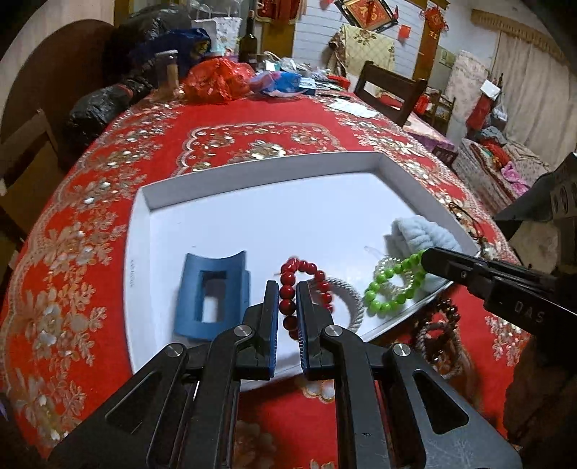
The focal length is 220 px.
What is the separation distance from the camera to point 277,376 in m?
0.11

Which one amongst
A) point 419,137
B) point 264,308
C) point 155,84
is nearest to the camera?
point 264,308

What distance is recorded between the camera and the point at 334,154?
279 mm

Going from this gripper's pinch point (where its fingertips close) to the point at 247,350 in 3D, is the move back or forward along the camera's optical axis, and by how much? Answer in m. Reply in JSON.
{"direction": "back", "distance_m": 0.057}

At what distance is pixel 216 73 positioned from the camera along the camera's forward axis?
18.86 inches

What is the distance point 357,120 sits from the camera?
19.79 inches

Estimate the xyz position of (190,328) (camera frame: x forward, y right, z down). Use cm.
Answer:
(12.4, -6.1, 5.8)

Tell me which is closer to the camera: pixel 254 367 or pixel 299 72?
pixel 254 367

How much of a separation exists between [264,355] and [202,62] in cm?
72.3

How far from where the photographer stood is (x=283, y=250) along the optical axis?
20.5 cm

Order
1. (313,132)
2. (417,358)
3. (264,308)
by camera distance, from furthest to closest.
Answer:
(313,132) > (264,308) > (417,358)

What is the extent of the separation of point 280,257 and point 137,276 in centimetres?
12.7

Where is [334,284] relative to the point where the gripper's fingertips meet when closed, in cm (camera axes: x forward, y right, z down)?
(4.7, 4.0, 0.4)

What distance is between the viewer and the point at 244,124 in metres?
0.41

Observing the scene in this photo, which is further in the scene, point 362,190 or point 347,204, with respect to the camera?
point 362,190

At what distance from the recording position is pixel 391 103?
2.12 meters

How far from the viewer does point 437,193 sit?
314mm

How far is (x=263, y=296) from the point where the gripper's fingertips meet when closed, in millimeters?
48

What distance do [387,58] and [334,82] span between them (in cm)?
217.9

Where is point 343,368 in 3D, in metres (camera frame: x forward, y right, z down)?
(0.060, 0.019, 0.042)

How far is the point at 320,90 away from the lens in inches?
27.84

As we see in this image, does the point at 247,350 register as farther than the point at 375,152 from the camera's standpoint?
No

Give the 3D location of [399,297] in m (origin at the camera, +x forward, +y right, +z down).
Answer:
(0.165, 0.096, 0.051)

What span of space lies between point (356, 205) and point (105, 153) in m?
0.48

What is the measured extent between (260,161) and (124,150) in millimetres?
306

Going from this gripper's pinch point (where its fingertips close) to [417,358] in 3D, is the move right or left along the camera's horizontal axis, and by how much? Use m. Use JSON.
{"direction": "right", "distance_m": 0.047}

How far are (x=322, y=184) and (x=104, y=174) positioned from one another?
0.36m
